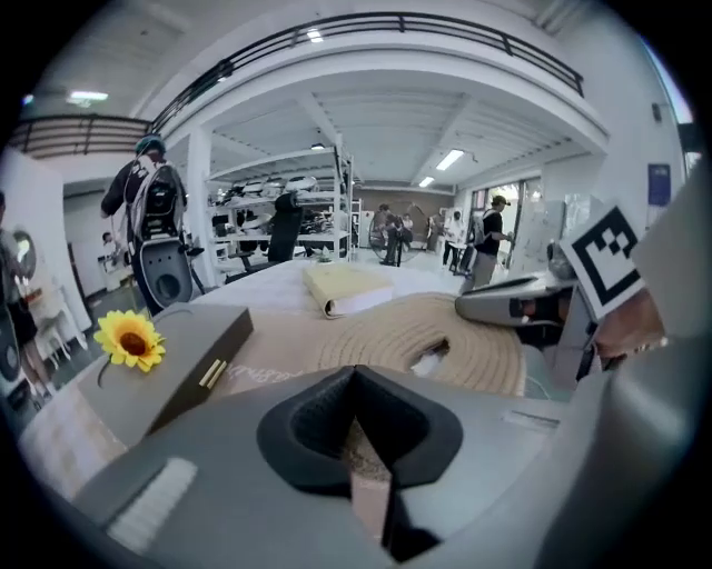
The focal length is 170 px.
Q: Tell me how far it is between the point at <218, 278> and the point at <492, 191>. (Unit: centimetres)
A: 677.9
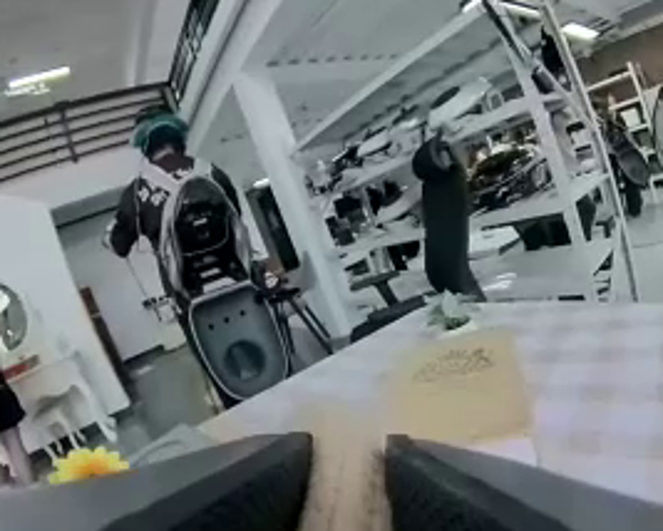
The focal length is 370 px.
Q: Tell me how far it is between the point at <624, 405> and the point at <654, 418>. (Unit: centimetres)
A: 3.3
